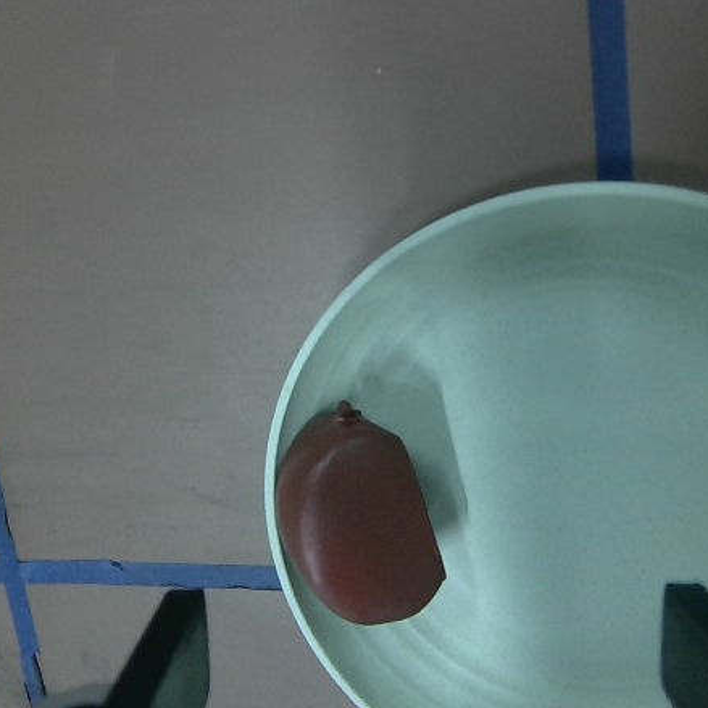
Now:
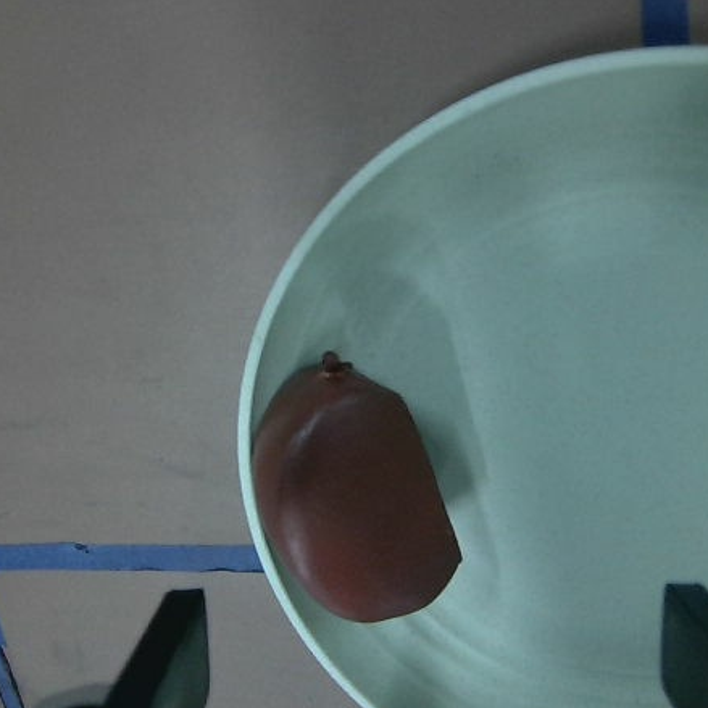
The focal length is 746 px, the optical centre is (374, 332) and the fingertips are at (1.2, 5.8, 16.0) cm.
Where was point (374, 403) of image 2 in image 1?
[379, 444]
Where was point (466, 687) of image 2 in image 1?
[447, 695]
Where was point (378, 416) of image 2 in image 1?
[381, 454]
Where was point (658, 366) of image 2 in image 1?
[609, 423]
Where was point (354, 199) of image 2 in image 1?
[370, 280]
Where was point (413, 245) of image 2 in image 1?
[414, 319]
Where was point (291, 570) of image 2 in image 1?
[305, 577]
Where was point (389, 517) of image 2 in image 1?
[387, 536]
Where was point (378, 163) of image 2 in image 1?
[391, 254]
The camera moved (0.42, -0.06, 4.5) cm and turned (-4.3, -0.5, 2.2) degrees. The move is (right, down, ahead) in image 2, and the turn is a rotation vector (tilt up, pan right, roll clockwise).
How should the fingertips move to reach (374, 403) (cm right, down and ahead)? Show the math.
Same point in image 1: (379, 444)
Lens distortion: small, but there's too little parallax to triangulate reliably
Depth ≈ 17.3 cm
Right of the camera = (x - centre x) * depth / focal length = (374 - 374) * 17.3 / 746 = 0.0 cm
Down from the camera = (y - centre y) * depth / focal length = (403 - 332) * 17.3 / 746 = 1.6 cm
Offset = (right, down, depth) - fingertips = (0.0, 1.6, 17.3) - (1.2, 5.8, 16.0) = (-1.2, -4.2, 1.3) cm
Would closing now pinch that exact spot? no
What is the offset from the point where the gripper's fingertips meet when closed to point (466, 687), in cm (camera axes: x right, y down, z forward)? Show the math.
Same point in image 1: (447, 695)
Lens distortion: small
Without the rotation = (447, 695) rotated by (4.3, 0.5, -2.2) degrees = (463, 625)
Disparity in y = 625 - 687 = -62 px
Pixels from centre = 625 - 332 = 293 px
Depth = (focal length * move down - pixels from centre * move ahead) / disparity = (746 * (-0.06) - 293 * 4.5) / (-62) = (-44.76 - 1318.5) / (-62) = -1363.26 / (-62) = 22.0 cm
Right of the camera = (x - centre x) * depth / focal length = (466 - 374) * 22.0 / 746 = 2.7 cm
Down from the camera = (y - centre y) * depth / focal length = (687 - 332) * 22.0 / 746 = 10.5 cm
Offset = (right, down, depth) - fingertips = (2.7, 10.5, 22.0) - (1.2, 5.8, 16.0) = (1.5, 4.7, 6.0) cm
Would closing now pinch that exact spot? no
